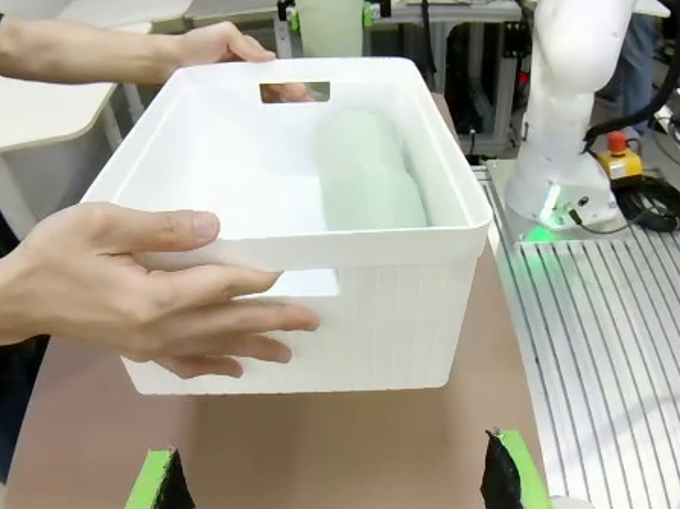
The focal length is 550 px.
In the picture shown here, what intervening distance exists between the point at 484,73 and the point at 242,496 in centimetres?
207.8

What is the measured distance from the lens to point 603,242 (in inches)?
36.95

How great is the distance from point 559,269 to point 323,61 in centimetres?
57.1

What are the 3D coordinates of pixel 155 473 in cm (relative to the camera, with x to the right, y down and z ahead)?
(-4.1, 4.9, 11.3)

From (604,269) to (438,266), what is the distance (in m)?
0.72

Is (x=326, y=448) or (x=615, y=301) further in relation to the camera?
(x=615, y=301)

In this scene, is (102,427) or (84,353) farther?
(84,353)

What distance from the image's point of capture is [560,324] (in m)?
0.82

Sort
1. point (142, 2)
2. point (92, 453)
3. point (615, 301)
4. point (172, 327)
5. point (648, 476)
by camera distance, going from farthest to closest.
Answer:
1. point (142, 2)
2. point (615, 301)
3. point (648, 476)
4. point (92, 453)
5. point (172, 327)

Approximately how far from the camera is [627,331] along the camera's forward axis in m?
0.80

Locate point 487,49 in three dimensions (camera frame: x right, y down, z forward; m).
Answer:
(0.617, -0.850, 2.131)

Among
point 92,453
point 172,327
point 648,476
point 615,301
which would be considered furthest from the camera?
point 615,301

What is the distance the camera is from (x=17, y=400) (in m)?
0.68

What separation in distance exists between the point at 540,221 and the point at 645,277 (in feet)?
0.72

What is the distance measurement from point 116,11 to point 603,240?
194.4cm

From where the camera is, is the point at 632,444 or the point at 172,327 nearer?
the point at 172,327

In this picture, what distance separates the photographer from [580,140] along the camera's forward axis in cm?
86.3

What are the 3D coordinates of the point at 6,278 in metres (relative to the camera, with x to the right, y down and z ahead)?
(-0.173, 0.010, 0.251)

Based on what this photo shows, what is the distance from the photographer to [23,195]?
1.98 m

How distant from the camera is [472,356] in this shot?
0.62m

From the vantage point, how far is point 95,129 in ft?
8.74

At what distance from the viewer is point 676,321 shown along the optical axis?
2.642 feet

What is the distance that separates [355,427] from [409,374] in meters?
0.22
